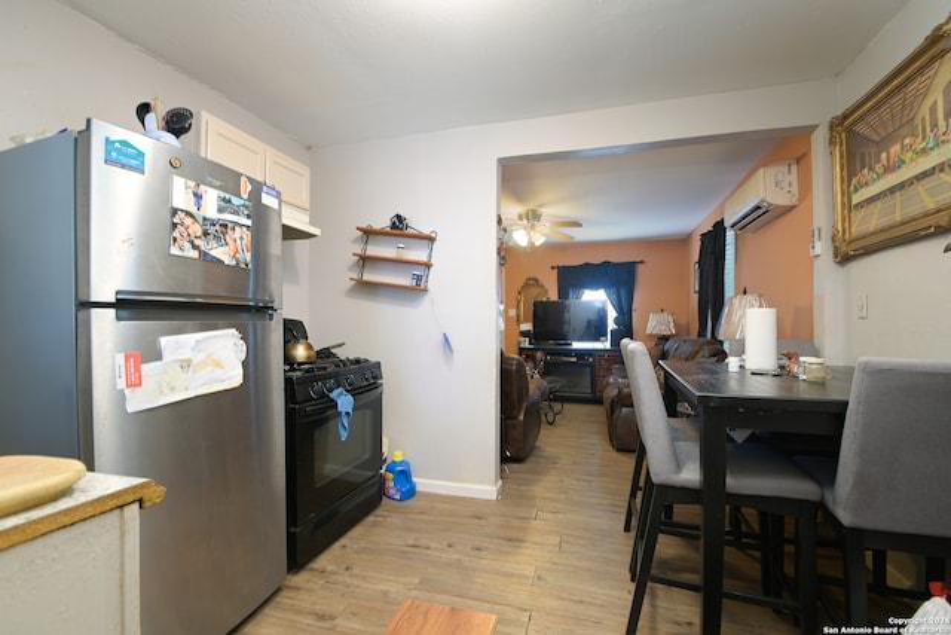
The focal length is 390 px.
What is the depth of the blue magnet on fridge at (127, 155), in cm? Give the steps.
Endpoints: (104, 149), (145, 160)
Actual size ~ 12.0 cm
Size in pixels = sqrt((145 - 104)**2 + (160 - 149)**2) = 42 px
Depth = focal length * actual size / size in pixels = 390 * 12.0 / 42 = 111.4 cm
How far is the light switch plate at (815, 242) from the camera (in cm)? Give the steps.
Endpoints: (816, 226), (815, 257)
Actual size ~ 16.8 cm
Size in pixels = sqrt((816 - 815)**2 + (257 - 226)**2) = 31 px
Depth = focal length * actual size / size in pixels = 390 * 16.8 / 31 = 211.4 cm
